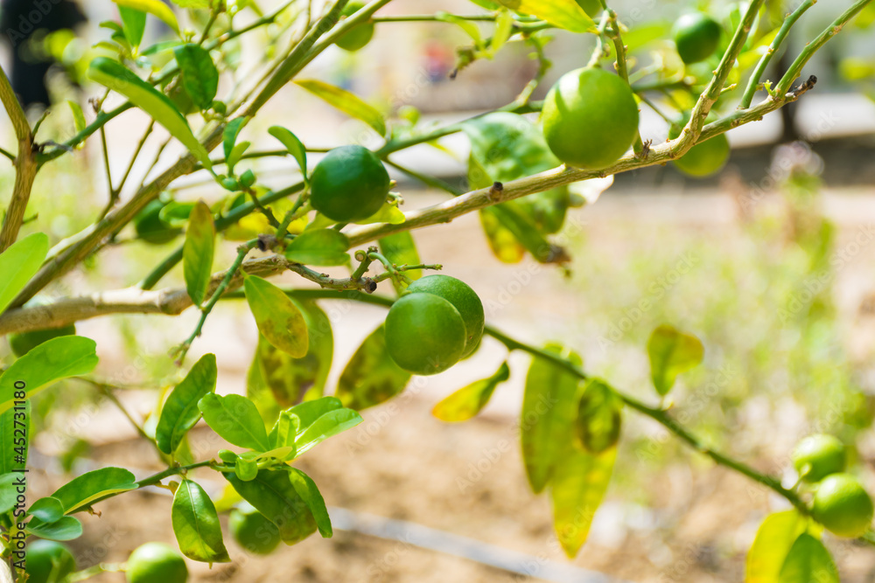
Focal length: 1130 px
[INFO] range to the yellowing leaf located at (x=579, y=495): 53 centimeters
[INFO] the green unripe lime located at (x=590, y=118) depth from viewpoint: 37 centimeters
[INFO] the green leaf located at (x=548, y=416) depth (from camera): 53 centimeters
